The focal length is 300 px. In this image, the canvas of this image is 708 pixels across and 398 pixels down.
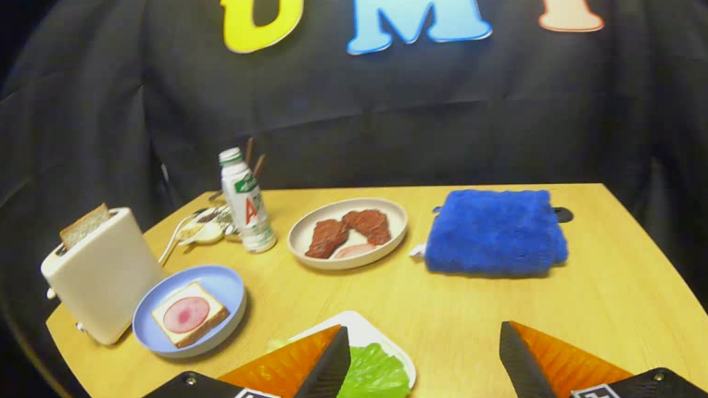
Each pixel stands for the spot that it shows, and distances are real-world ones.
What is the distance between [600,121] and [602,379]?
660 millimetres

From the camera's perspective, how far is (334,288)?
1.215ft

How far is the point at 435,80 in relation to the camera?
0.590 meters

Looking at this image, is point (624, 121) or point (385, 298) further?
point (624, 121)

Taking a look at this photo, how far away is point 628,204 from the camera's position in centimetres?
50.0

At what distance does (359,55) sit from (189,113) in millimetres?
560

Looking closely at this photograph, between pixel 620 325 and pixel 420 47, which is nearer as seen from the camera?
pixel 620 325

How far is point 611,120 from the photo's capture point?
1.460 ft

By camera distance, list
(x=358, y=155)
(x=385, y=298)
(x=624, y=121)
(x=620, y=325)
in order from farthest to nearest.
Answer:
(x=358, y=155) → (x=624, y=121) → (x=385, y=298) → (x=620, y=325)

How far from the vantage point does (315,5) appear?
60.7 centimetres

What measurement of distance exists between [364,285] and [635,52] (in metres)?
0.721

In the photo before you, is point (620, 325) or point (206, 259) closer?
point (620, 325)

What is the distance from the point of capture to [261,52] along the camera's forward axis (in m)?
0.734

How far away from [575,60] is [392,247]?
0.542m

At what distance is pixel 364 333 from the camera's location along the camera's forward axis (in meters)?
0.274

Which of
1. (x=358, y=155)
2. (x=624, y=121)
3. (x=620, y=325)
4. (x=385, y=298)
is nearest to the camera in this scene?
(x=620, y=325)

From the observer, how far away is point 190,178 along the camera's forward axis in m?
0.891

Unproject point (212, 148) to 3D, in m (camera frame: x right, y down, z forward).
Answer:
(-0.473, -0.182, 0.885)

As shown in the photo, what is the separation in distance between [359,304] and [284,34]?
75.6cm

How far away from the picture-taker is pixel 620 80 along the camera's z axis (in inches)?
15.07

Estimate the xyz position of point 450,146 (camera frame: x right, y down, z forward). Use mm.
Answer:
(215, -137, 641)

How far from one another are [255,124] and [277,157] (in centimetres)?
13.9

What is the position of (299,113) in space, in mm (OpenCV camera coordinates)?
(-155, -258, 765)
